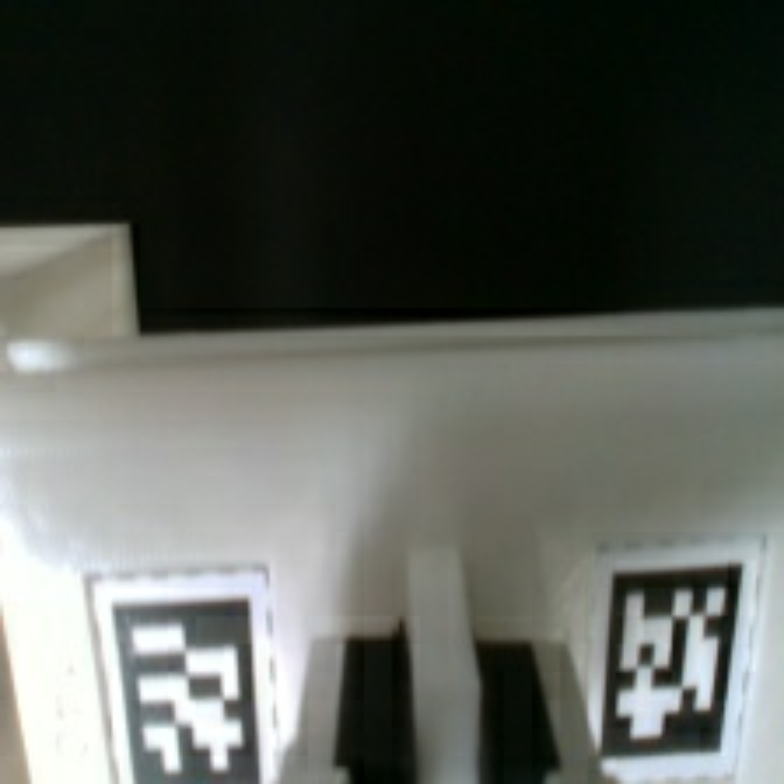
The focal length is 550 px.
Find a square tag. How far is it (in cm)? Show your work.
Location: (187, 659)
Edges: (106, 682), (270, 676)
Apparent span = sqrt((270 - 106)**2 + (682 - 676)**2) = 164 px
Physical span ~ 2.5 cm
Depth = focal length * physical span / apparent span = 550 * 2.5 / 164 = 8.4 cm
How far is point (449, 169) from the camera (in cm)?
12.9
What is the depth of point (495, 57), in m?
0.125
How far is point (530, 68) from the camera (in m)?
0.125
